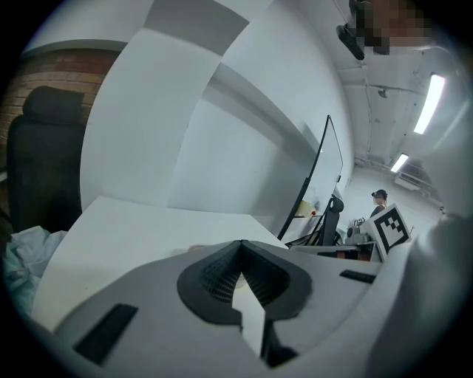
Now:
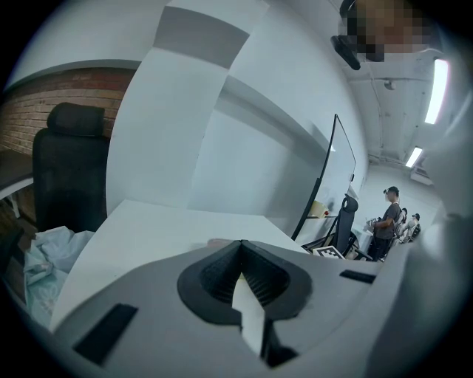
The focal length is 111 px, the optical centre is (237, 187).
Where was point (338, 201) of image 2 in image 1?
[323, 201]
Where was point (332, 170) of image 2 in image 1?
[321, 170]
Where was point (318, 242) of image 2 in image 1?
[303, 240]
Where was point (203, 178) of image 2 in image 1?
[186, 173]
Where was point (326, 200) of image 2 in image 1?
[312, 199]
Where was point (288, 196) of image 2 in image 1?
[275, 194]
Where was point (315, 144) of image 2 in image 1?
[306, 143]
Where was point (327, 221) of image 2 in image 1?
[312, 220]
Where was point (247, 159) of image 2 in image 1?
[234, 155]
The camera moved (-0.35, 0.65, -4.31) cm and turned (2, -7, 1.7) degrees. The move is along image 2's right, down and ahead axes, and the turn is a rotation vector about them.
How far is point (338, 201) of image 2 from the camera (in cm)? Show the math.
Same point in image 1: (323, 201)
Lens distortion: too large to triangulate
Estimated depth ~ 104.1 cm
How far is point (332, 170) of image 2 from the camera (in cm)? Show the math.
Same point in image 1: (321, 170)
Lens distortion: too large to triangulate
Estimated depth ~ 75.7 cm
